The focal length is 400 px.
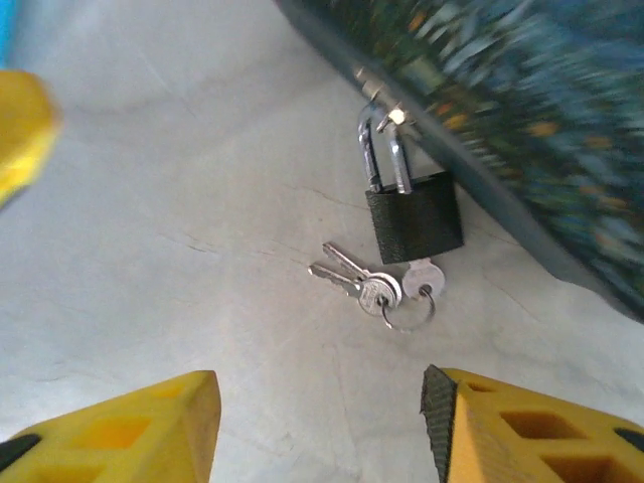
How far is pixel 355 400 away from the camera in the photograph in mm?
169

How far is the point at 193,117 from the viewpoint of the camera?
190 mm

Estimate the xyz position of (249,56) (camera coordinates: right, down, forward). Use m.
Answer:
(-0.031, -0.085, 0.180)

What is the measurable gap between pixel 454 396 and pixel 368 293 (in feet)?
0.30

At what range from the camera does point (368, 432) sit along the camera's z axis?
16.8 cm

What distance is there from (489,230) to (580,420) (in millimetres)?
96

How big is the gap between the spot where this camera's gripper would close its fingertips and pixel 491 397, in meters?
0.04

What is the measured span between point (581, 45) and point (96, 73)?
0.721 ft

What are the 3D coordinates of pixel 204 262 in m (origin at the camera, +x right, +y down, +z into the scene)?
(-0.054, 0.009, 0.190)

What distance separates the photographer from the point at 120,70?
203 mm

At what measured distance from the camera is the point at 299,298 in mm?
176

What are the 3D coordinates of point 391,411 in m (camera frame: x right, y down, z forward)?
(0.031, 0.070, 0.165)

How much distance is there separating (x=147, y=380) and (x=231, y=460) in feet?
0.19

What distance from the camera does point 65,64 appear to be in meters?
0.21

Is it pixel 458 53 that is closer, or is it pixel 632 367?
pixel 458 53

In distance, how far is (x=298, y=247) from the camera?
0.17 meters

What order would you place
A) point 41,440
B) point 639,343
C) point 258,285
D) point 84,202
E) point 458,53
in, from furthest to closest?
point 84,202 → point 258,285 → point 639,343 → point 458,53 → point 41,440

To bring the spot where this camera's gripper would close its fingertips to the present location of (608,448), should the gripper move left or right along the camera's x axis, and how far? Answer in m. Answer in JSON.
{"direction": "right", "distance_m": 0.041}

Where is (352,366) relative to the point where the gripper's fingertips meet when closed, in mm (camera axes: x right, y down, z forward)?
(14, 18, 76)

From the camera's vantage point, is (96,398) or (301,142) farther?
(96,398)

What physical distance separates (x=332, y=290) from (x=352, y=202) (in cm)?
3.9

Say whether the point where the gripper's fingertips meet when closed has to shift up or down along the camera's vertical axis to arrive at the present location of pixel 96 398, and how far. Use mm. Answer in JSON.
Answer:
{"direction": "down", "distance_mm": 50}

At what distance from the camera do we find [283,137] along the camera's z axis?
0.18 metres

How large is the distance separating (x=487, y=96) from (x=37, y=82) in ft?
0.40

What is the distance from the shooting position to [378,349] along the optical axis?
166 mm

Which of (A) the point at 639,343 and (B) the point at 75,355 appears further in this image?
(B) the point at 75,355

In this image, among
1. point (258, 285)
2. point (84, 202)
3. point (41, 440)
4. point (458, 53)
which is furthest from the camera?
point (84, 202)
